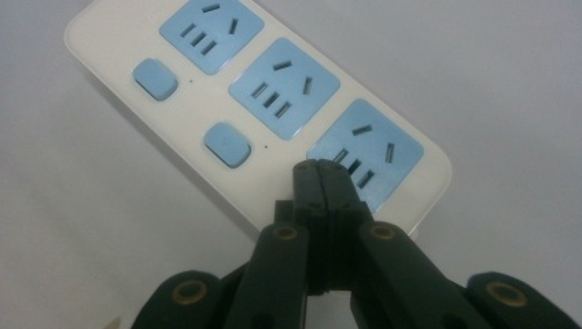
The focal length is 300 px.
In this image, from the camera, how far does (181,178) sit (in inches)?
5.66

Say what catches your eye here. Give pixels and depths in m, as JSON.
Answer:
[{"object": "strip", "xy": [206, 117], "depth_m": 0.119}]

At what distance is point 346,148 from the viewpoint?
115 mm

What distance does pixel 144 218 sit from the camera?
140 mm

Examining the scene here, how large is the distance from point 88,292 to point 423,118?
0.582ft

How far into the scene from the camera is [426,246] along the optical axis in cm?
13.6

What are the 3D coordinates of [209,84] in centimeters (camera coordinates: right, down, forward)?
(-3.3, -3.3, 12.2)

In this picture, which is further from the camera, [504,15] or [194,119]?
[504,15]

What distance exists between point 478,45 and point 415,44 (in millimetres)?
34

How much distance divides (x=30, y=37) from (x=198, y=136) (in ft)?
0.416

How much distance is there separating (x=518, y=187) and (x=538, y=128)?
33 millimetres

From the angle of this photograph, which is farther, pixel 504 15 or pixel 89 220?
pixel 504 15

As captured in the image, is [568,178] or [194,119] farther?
[568,178]

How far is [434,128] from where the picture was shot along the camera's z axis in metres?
0.147

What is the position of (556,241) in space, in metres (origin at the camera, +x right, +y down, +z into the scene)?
(0.122, 0.036, 0.136)

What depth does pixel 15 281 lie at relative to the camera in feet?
0.442

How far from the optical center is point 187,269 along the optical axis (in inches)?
5.31

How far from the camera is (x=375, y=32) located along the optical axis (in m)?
0.158
